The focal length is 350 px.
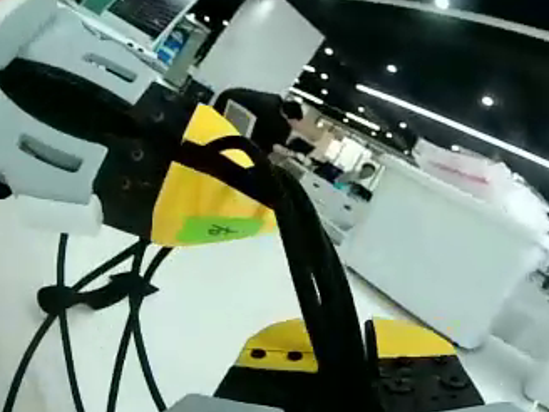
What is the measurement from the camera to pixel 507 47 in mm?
2723

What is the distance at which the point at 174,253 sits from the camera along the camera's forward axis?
1.420ft

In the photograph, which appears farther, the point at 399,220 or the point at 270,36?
the point at 270,36

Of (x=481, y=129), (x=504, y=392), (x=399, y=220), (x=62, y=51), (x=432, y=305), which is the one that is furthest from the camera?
(x=481, y=129)

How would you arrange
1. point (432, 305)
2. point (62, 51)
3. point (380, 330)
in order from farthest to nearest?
1. point (432, 305)
2. point (62, 51)
3. point (380, 330)

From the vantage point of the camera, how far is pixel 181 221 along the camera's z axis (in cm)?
11.7

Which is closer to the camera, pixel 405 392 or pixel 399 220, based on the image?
pixel 405 392

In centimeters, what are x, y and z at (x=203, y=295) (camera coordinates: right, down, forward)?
(-8.2, 10.0, 38.3)

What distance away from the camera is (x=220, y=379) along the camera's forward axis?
0.879 ft

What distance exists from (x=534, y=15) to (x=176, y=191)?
3.298 m

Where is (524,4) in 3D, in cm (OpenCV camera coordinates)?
(201.0, -163.8, 201.7)

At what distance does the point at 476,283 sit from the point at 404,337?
609 millimetres

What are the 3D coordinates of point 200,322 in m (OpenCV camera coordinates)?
(-0.077, 0.115, 0.332)

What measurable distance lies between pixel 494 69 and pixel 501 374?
387.3cm

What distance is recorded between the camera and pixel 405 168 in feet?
2.351

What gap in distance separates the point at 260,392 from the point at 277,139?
133.34 inches

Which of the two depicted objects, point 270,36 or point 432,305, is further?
point 270,36

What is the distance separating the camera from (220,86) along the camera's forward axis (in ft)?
15.853

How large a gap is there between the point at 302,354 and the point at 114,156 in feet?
0.281

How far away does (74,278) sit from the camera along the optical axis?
270 mm

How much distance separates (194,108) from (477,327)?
2.167 ft

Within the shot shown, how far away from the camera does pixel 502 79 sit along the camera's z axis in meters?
3.278

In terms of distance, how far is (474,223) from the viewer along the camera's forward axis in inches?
23.36
